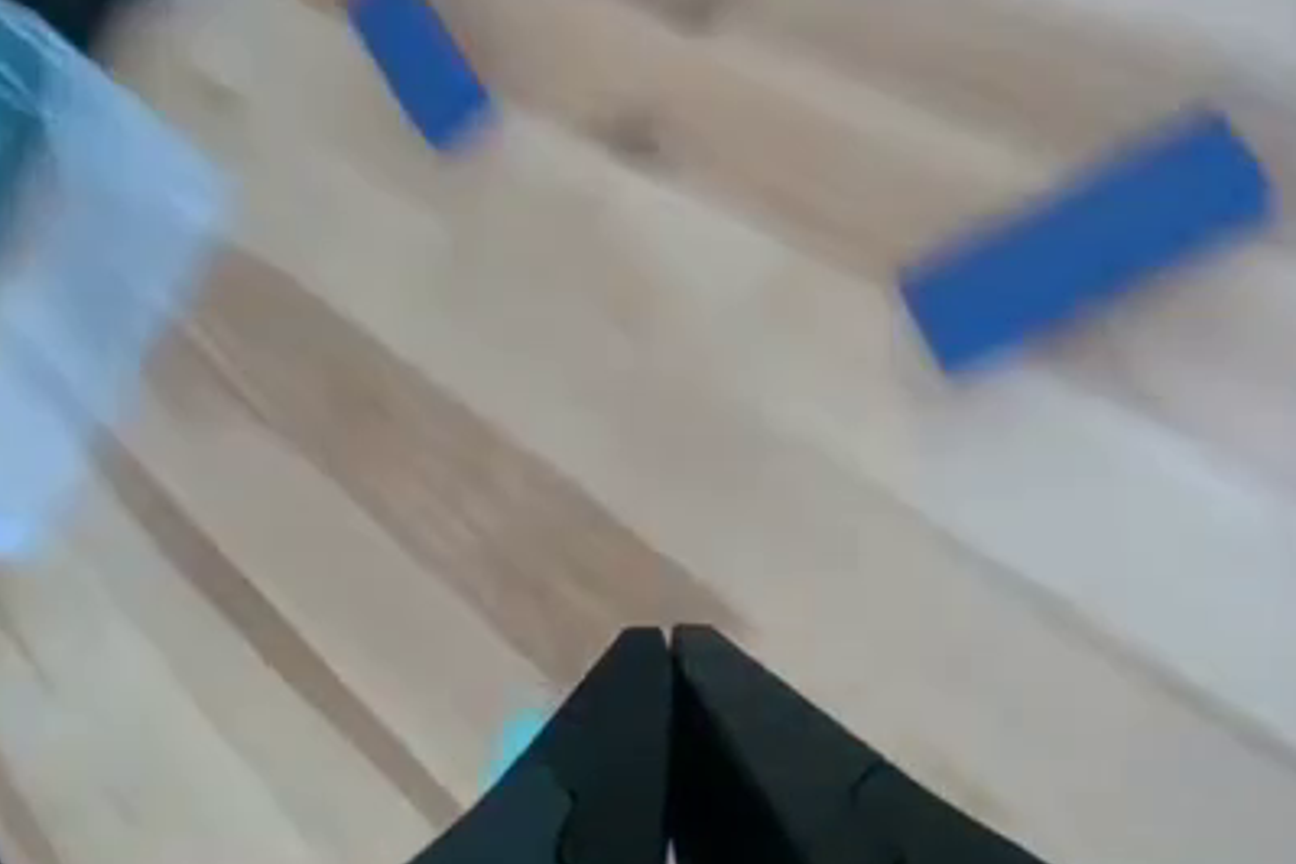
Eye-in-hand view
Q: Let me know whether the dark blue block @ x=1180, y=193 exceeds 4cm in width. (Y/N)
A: N
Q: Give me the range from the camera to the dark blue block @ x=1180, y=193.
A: 22.7cm
